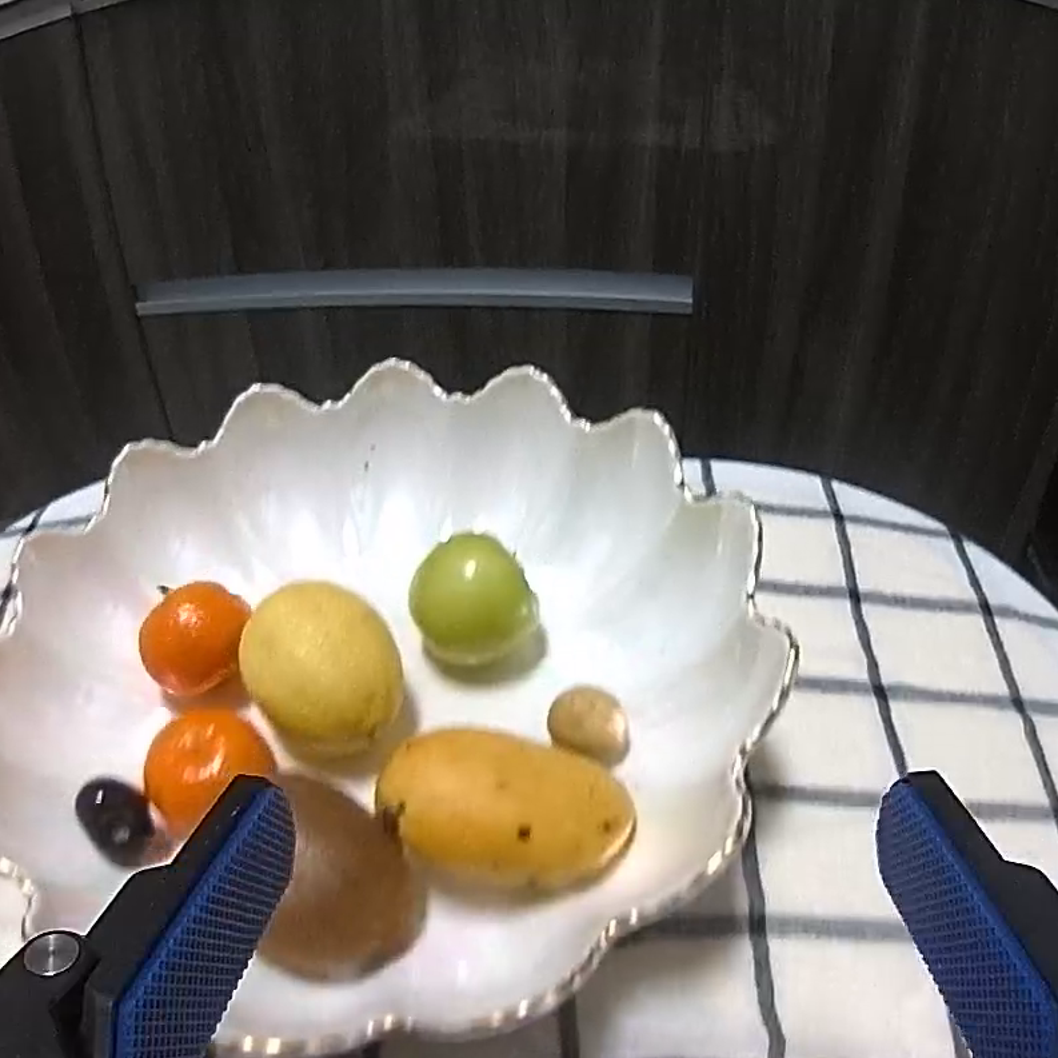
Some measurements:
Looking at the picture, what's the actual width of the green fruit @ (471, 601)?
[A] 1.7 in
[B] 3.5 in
[A] 1.7 in
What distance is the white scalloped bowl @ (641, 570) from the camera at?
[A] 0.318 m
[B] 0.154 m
[A] 0.318 m
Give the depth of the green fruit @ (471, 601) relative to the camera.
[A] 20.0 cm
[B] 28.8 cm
[B] 28.8 cm
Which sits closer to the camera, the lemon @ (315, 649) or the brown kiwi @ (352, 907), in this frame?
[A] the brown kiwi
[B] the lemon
[A] the brown kiwi
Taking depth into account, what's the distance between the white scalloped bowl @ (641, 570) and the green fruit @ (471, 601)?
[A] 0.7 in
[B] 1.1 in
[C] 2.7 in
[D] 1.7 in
[C] 2.7 in
